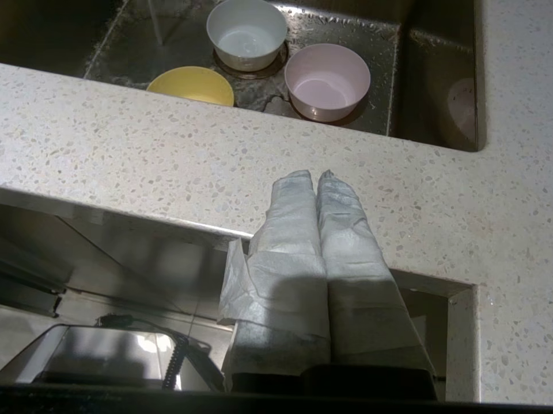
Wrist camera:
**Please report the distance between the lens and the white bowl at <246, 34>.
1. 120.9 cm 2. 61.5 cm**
2

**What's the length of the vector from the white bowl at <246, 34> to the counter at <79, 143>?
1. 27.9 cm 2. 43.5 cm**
2

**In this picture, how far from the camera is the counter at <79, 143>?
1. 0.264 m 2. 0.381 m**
1

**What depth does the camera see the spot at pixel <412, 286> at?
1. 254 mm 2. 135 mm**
1

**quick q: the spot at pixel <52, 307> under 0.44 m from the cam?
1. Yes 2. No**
2

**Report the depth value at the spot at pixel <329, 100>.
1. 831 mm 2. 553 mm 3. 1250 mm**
2

